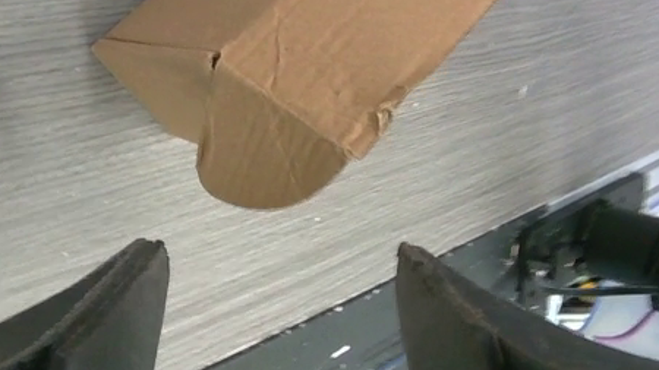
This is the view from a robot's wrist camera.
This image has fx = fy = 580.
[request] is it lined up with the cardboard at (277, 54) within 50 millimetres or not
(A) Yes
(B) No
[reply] A
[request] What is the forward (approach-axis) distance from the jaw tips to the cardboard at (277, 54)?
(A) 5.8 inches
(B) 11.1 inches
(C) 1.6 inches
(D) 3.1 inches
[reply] C
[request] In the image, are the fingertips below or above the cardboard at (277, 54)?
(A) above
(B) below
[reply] B
